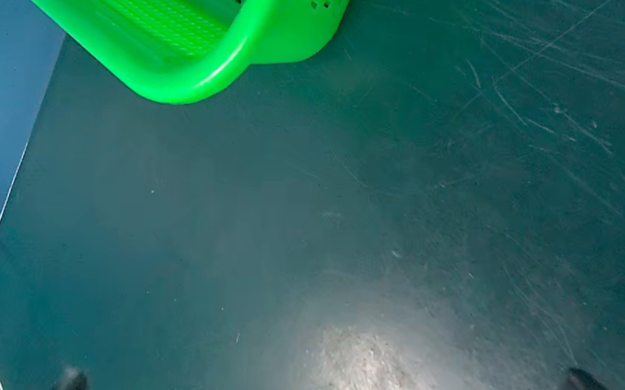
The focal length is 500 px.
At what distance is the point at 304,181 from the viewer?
0.292m

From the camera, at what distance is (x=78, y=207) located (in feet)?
1.464

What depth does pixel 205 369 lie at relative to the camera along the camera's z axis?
33.9cm

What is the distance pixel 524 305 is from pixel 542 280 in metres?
0.013

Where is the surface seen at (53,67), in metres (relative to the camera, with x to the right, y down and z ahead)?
(-0.259, -0.121, 0.484)

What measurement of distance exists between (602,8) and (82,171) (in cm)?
41.1

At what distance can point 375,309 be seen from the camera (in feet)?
0.863

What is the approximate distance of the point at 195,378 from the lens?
1.133ft

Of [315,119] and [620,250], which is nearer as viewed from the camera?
[620,250]

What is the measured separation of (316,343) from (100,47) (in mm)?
186

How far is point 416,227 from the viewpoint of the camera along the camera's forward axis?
0.249m

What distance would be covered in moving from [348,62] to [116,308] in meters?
0.266

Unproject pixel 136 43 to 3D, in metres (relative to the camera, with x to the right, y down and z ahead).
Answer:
(-0.093, -0.076, 0.255)

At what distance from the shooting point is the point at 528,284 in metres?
0.218

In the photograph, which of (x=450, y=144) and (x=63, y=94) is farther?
(x=63, y=94)

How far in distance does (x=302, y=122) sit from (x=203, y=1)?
0.121m

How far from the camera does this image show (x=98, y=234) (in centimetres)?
42.4

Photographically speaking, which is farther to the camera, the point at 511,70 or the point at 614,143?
the point at 511,70

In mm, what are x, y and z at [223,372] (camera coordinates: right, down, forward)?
(-56, 102, 330)

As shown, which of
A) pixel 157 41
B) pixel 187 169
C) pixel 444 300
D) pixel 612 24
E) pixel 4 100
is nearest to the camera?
pixel 612 24

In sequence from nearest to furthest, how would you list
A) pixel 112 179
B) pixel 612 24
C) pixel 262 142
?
1. pixel 612 24
2. pixel 262 142
3. pixel 112 179

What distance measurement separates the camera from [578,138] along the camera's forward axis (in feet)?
0.673

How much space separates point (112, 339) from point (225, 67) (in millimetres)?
286
